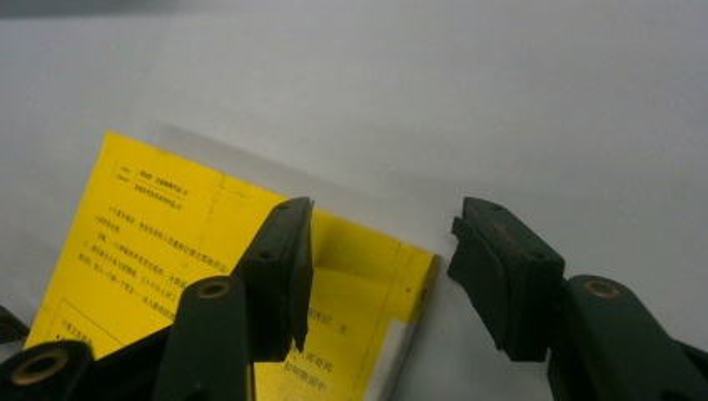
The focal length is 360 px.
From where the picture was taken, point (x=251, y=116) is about 0.153 m away.
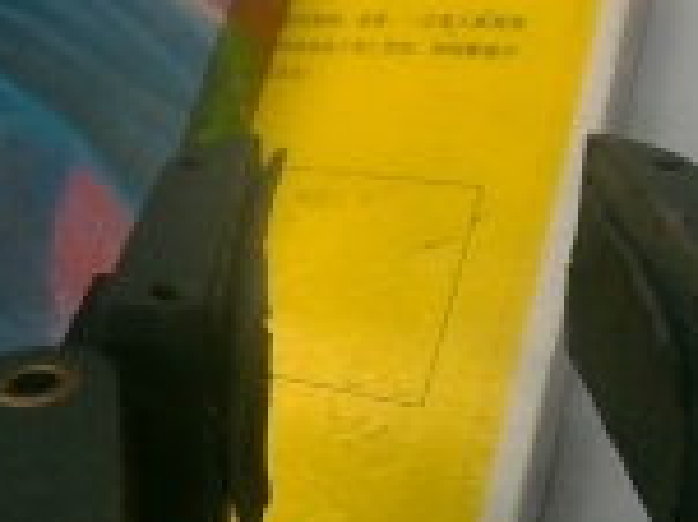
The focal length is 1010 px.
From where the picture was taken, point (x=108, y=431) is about 0.064 m away.
